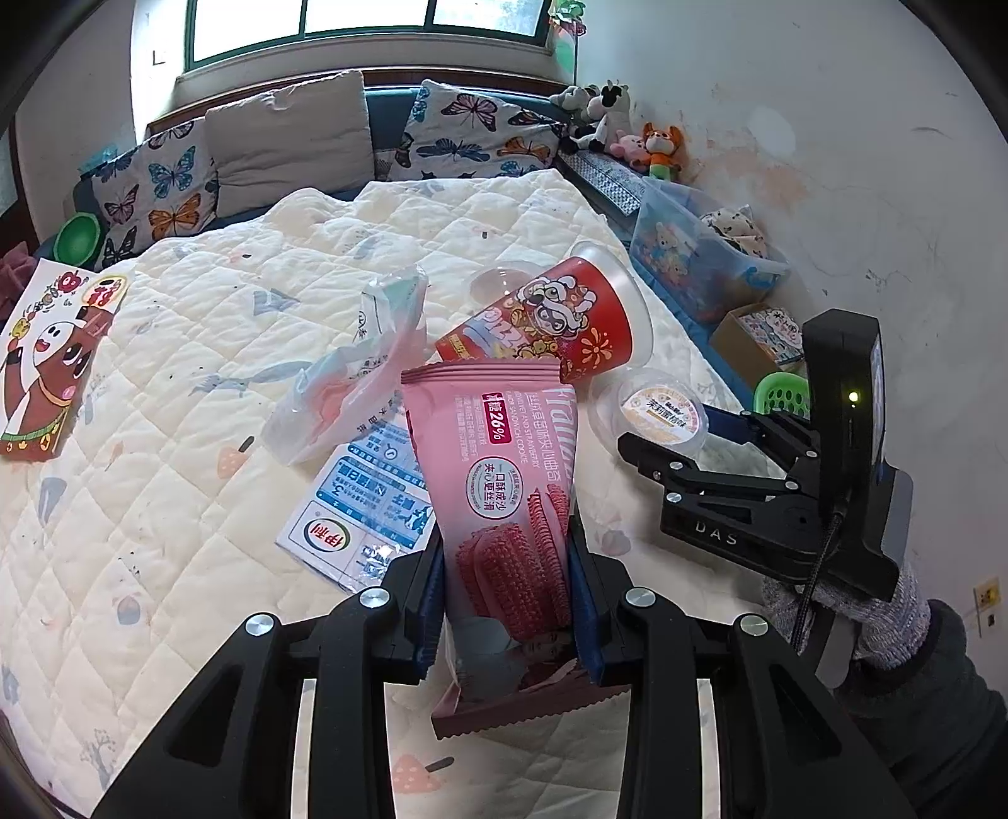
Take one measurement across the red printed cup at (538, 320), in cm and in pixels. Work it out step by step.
Actual size ≈ 6.3 cm
Endpoints: (517, 289), (578, 379)
Size in the image = √((578 - 517)² + (379 - 289)²) = 109 px
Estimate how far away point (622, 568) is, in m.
0.093
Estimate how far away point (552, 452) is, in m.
0.118
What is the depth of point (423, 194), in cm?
40.6
